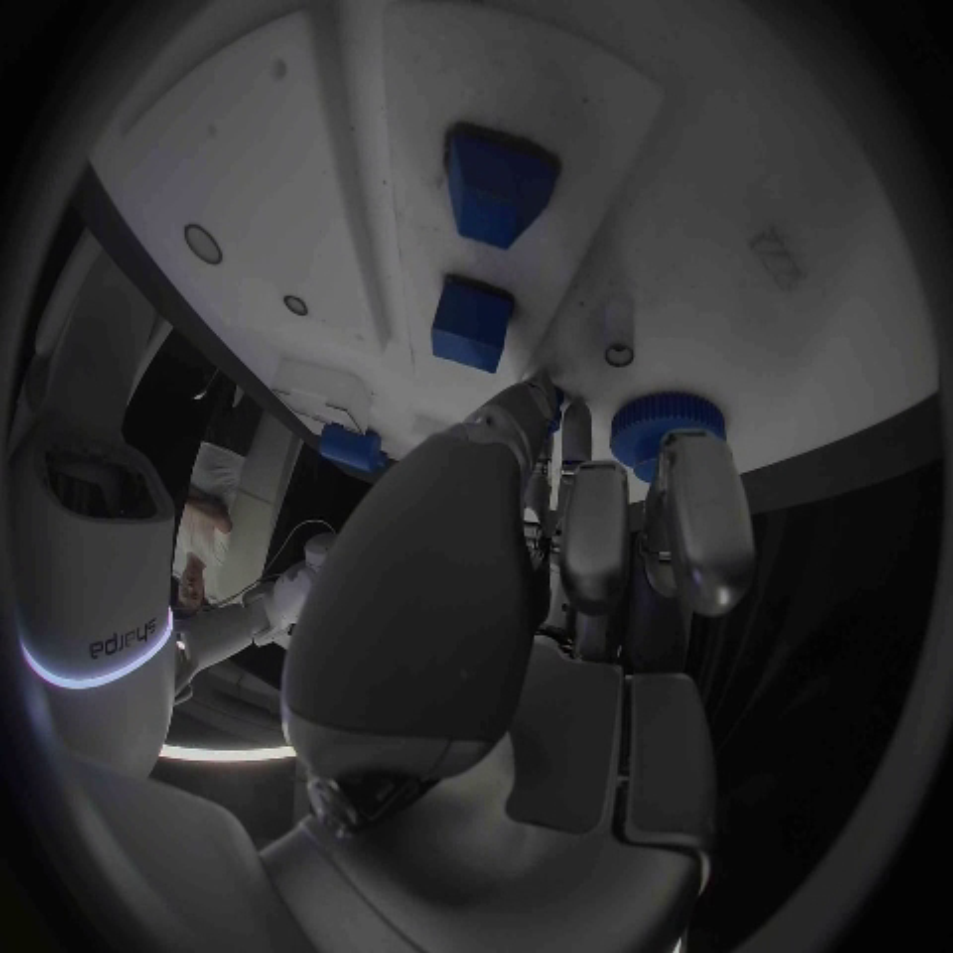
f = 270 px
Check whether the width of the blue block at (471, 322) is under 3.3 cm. yes
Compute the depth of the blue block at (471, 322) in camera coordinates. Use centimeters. 7.2
